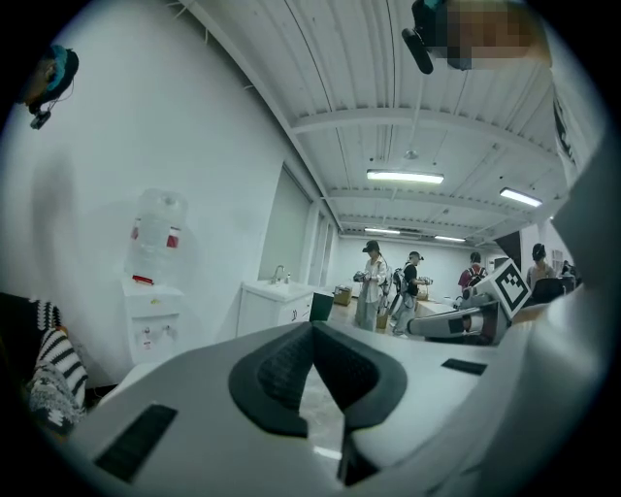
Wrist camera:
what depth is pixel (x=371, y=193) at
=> 298.4 cm
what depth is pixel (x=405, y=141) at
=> 153.1 cm
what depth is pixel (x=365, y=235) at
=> 472.0 cm
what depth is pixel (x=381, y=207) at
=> 363.8 cm
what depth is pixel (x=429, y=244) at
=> 420.7 cm
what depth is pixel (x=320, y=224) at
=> 414.8 cm
